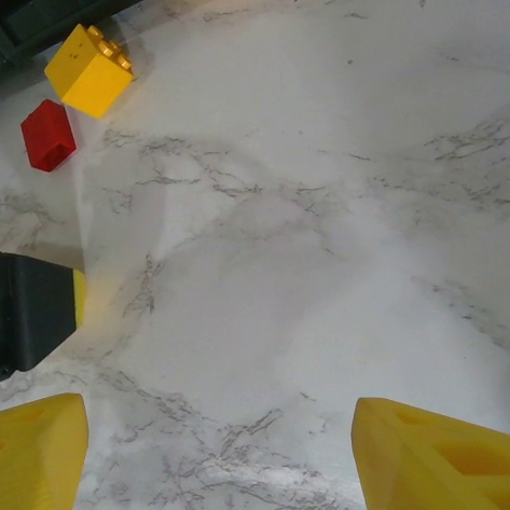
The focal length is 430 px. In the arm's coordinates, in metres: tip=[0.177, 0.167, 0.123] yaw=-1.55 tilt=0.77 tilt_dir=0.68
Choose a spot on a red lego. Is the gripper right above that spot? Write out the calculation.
Red lego: pixel (49, 134)
Where the gripper would land: (351, 369)
Gap right in the image ≈ -0.189 m
Gap up in the image ≈ 0.146 m
Image right, in the arm's axes = (cos(yaw), sin(yaw)) = (cos(-1.55), sin(-1.55)) = (0.021, -1.000)
Image up, in the arm's axes = (-sin(yaw), cos(yaw)) = (1.000, 0.021)
Move = gap right · image right + gap up · image up = -0.189 · (0.021, -1.000) + 0.146 · (1.000, 0.021) = (0.142, 0.192) m
Target = tip + move = (0.177, 0.167) + (0.142, 0.192) = (0.319, 0.359) m
Length of the move = √(0.142² + 0.192²) = 0.239 m
Lined up (within 0.02 m)? 0.239 ≥ 0.02, so no
